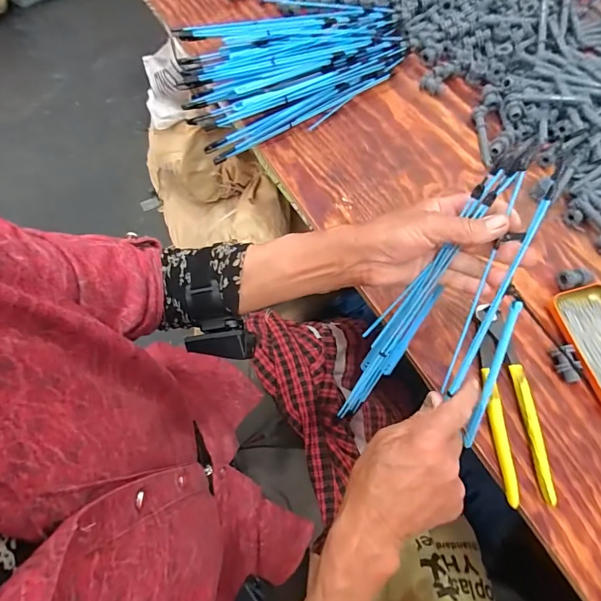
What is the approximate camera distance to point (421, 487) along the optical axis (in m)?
0.301

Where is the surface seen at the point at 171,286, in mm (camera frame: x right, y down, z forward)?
(-123, -13, 373)

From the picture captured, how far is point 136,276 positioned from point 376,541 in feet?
0.930

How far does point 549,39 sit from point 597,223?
0.341 metres

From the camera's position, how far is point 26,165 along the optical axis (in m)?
1.585

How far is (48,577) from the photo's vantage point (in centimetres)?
15.2

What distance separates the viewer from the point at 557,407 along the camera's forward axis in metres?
0.424

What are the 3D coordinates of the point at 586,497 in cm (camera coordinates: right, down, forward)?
(28.5, 19.6, 39.0)

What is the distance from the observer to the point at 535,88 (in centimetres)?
57.0

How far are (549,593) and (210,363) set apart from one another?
0.929m

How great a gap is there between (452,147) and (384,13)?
252 mm

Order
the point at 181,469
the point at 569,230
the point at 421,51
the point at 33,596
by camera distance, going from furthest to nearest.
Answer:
the point at 421,51 → the point at 569,230 → the point at 181,469 → the point at 33,596

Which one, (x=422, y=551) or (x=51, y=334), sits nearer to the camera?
(x=51, y=334)

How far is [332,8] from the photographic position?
1.987 ft

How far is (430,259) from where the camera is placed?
361mm

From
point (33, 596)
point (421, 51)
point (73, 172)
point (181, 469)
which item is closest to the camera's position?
point (33, 596)

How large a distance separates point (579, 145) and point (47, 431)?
685mm

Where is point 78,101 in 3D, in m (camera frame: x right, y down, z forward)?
(-0.967, -0.865, 1.700)

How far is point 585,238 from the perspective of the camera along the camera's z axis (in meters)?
0.509

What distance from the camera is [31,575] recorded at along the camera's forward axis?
0.493 feet

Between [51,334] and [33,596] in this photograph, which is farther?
[51,334]

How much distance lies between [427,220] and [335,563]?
0.901 ft
